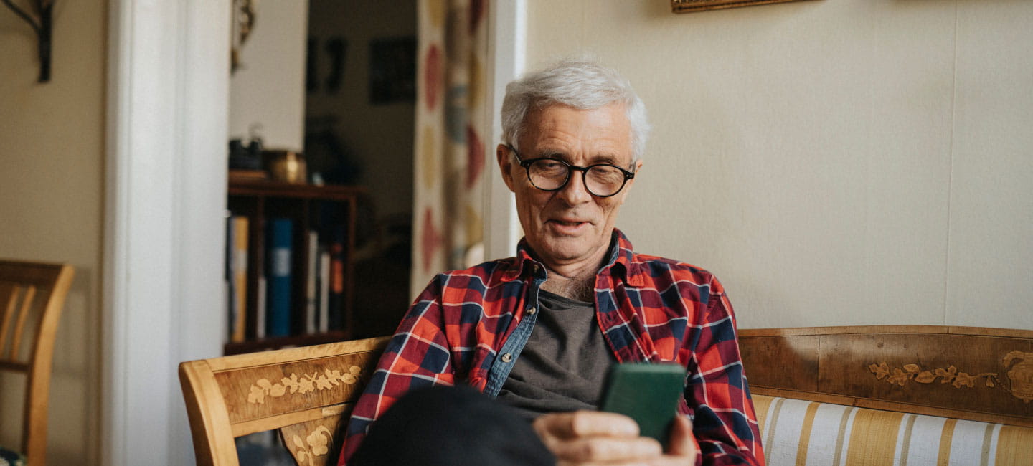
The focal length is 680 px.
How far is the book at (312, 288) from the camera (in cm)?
255.7
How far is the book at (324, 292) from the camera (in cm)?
260.2
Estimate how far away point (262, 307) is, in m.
2.416
